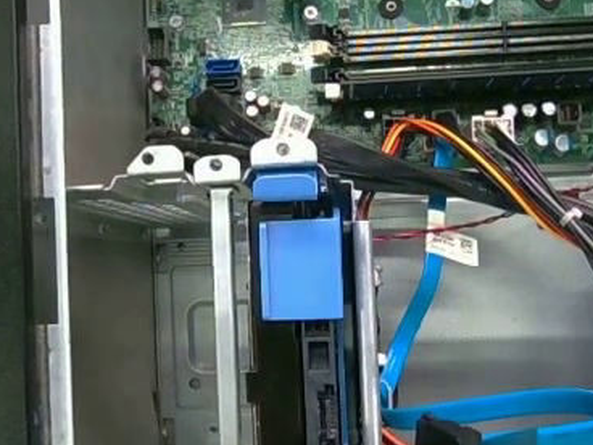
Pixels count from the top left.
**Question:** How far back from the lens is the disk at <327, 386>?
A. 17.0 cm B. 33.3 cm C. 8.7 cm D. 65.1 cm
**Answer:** A. 17.0 cm

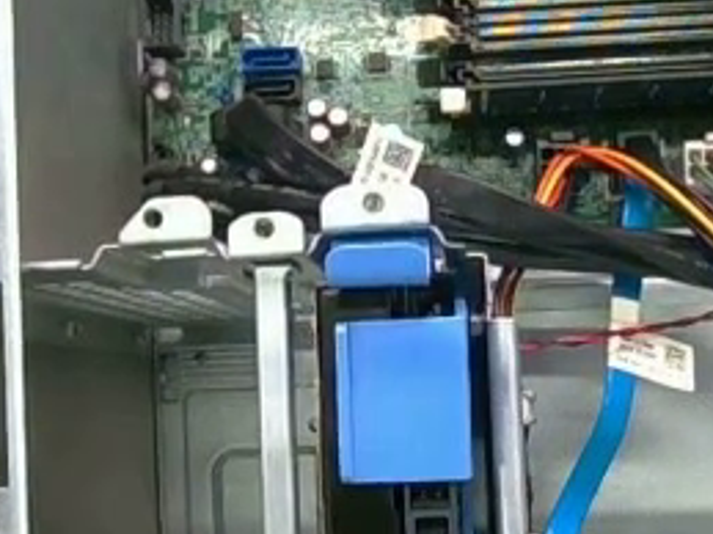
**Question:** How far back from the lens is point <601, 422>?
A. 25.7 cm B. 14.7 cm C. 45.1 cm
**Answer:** A. 25.7 cm

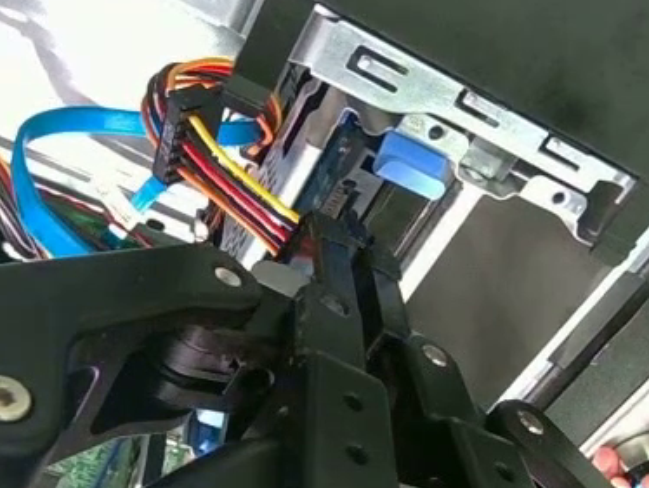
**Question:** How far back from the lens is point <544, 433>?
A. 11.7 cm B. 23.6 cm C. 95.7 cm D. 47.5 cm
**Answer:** A. 11.7 cm

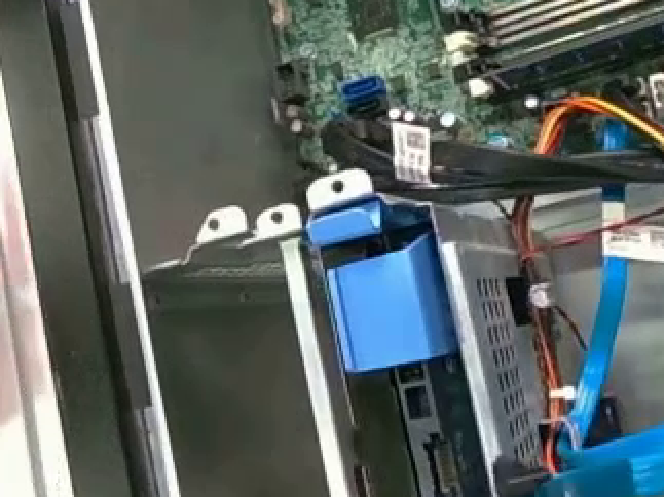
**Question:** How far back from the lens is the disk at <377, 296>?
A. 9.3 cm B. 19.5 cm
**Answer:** B. 19.5 cm

